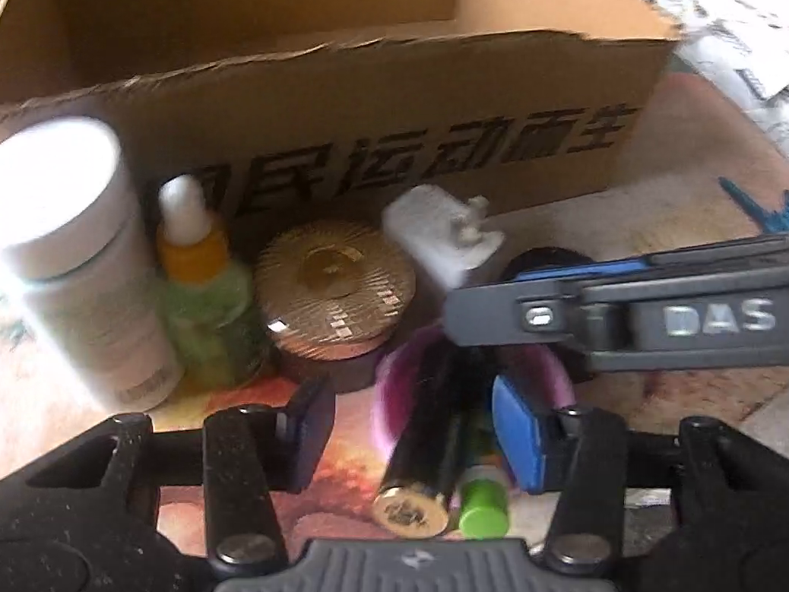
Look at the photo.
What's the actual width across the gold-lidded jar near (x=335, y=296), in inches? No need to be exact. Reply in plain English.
The gold-lidded jar near (x=335, y=296) measures 2 in across.
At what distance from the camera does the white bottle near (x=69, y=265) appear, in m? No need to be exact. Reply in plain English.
The white bottle near (x=69, y=265) sits 0.13 m from the camera.
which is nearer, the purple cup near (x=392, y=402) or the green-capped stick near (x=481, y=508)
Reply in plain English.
The purple cup near (x=392, y=402) and the green-capped stick near (x=481, y=508) differ in depth, and the closer of them is the green-capped stick.
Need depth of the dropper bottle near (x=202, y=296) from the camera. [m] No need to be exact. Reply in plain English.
From where the picture was taken, the dropper bottle near (x=202, y=296) is about 0.17 m away.
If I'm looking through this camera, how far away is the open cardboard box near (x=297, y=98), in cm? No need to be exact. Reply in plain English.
The depth of the open cardboard box near (x=297, y=98) is 19 cm.
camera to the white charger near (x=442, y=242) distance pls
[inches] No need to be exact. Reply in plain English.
The camera sees the white charger near (x=442, y=242) at a depth of 9 in.
